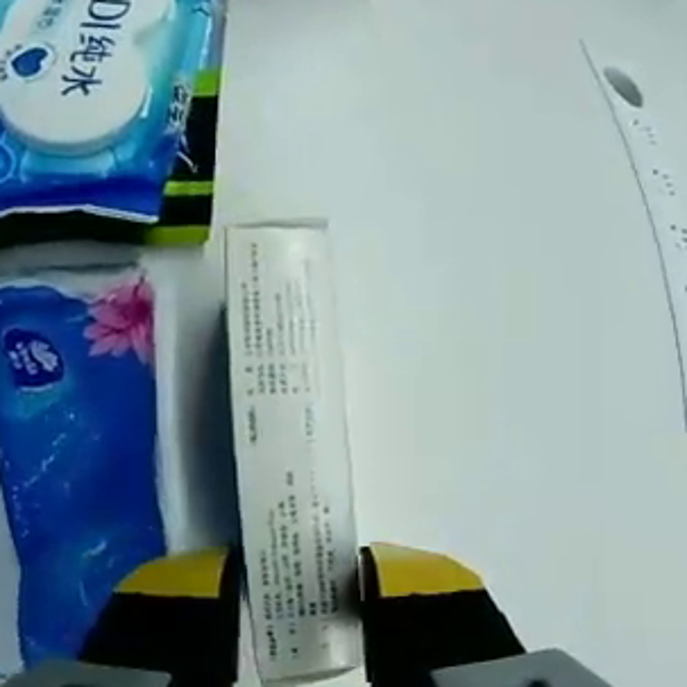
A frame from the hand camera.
Input: How far from the camera would you say the white bench at pixel 524,257 is (cm)? Format: JSON
Output: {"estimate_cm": 20.7}
Input: Locate a blue tissue pack with one point. Format: JSON
Output: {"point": [21, 461]}
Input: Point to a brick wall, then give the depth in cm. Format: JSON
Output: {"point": null, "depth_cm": null}
Input: What gripper opening do I need for the long white carton (cm)? Format: JSON
Output: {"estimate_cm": 2.8}
